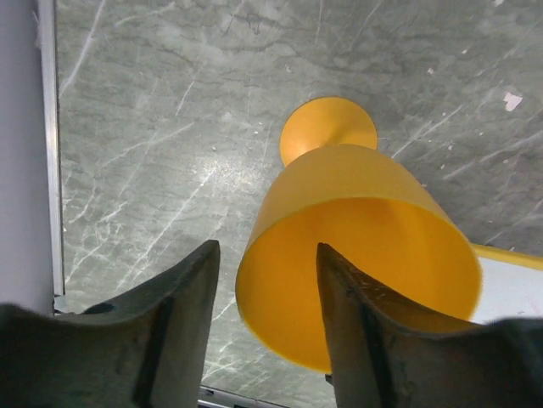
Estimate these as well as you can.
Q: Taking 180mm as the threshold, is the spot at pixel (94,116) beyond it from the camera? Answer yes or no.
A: Yes
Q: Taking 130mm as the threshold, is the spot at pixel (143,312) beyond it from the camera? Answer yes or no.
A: No
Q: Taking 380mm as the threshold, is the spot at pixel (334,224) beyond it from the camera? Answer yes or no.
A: No
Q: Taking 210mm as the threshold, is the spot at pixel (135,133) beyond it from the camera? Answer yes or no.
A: Yes
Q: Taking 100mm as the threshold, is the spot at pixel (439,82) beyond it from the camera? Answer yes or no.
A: Yes
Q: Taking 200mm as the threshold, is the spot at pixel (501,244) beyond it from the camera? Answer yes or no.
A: Yes
